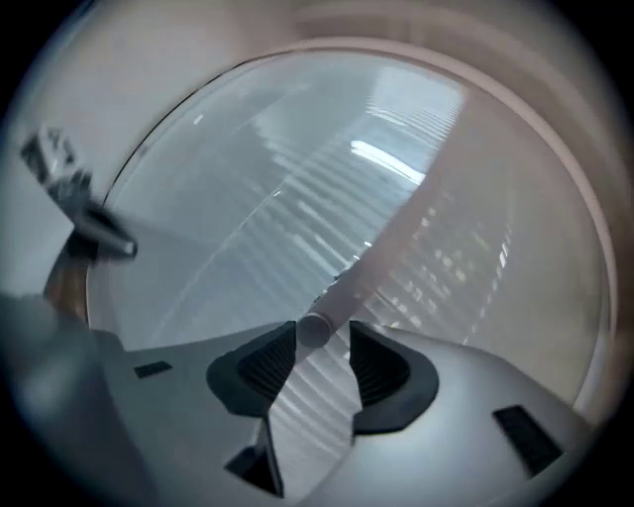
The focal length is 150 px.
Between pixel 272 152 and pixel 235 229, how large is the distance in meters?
0.162

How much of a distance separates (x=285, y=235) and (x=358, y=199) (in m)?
0.110

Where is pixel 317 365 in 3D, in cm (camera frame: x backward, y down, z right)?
(-14.6, 13.0, -0.1)

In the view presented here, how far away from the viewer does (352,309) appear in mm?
138

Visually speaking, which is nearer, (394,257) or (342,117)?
(394,257)

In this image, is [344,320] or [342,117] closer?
[344,320]

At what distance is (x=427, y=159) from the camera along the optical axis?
198 mm

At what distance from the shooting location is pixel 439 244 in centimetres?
16.4

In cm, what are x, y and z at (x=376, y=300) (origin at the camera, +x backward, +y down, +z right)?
(-15.5, 5.4, 6.5)

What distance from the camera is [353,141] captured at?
0.742ft

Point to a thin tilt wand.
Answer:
(396, 239)

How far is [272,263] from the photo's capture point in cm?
18.9

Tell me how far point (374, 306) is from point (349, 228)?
0.099 m

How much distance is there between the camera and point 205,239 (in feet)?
0.705

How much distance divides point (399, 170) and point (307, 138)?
0.177 metres

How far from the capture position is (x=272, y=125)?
27.3cm

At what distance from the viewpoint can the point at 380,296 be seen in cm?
15.5
